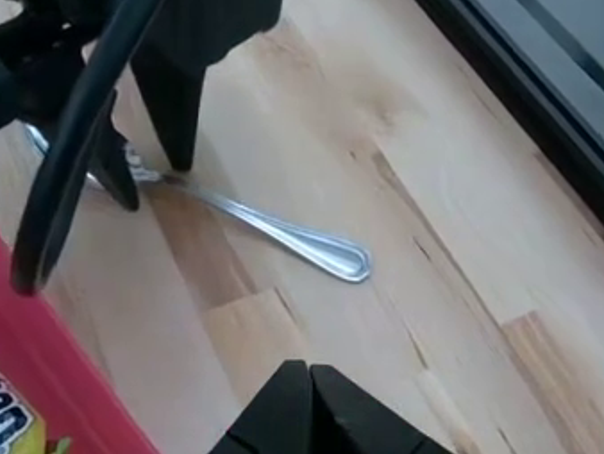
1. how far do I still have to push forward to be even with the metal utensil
176 mm
